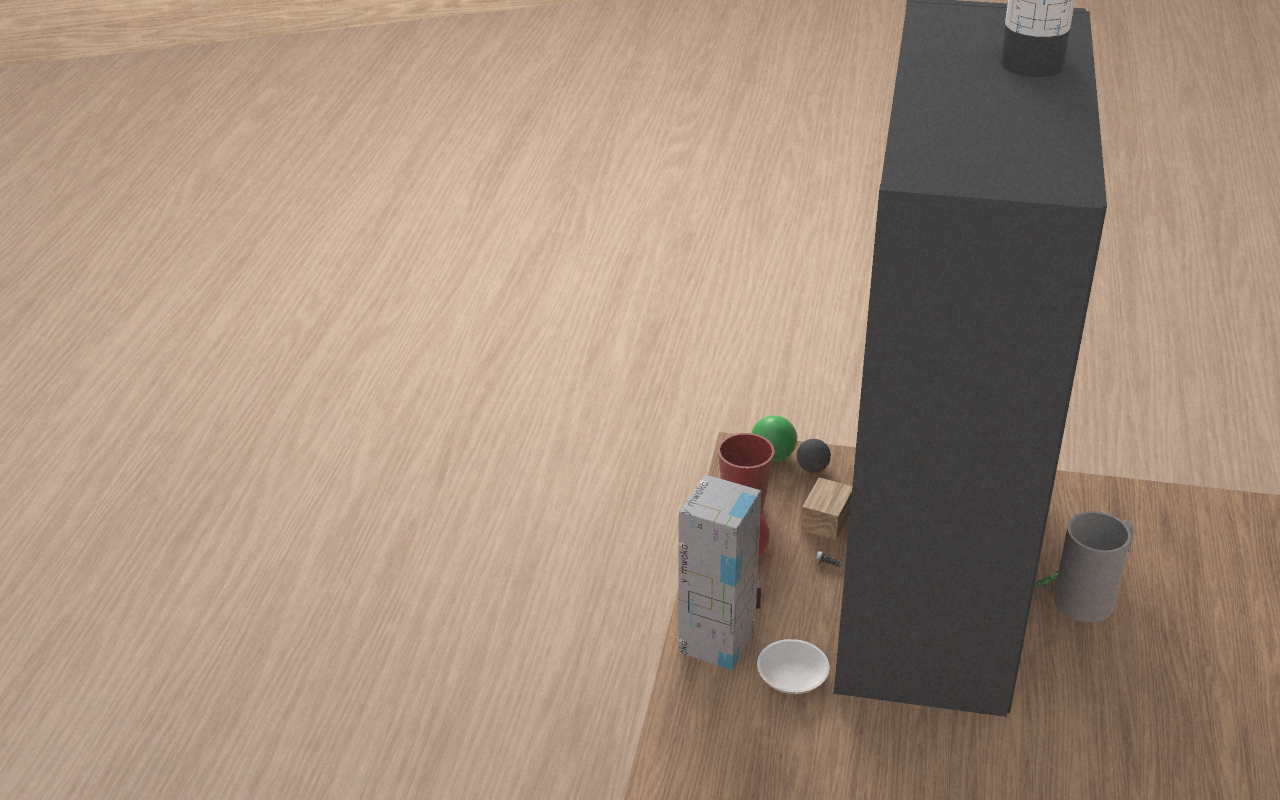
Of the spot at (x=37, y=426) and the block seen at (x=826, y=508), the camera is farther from the spot at (x=37, y=426).
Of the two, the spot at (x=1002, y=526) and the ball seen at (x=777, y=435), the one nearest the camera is the spot at (x=1002, y=526).
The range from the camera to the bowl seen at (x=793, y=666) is one hundred sixty-nine centimetres.
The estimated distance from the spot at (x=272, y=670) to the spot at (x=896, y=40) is two hundred eighty centimetres.
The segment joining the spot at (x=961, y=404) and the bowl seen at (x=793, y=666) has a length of forty-two centimetres.
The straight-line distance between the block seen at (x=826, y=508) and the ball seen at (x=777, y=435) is thirteen centimetres.
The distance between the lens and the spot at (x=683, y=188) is three hundred eighty-two centimetres.
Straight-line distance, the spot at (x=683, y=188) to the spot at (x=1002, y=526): two hundred forty-three centimetres.
